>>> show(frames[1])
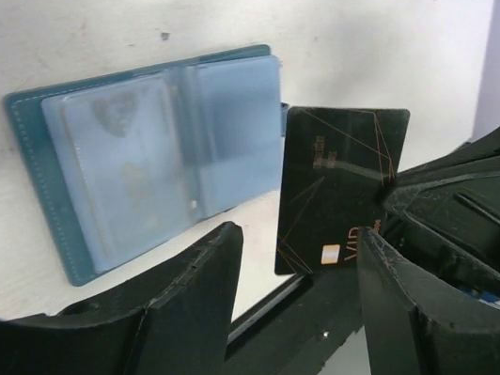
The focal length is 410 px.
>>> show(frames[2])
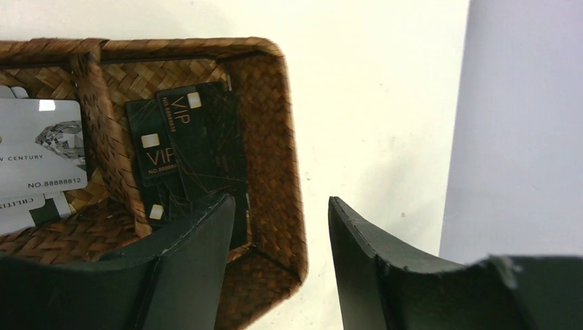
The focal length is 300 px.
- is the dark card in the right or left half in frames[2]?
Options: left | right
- left
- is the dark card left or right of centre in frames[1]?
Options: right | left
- right
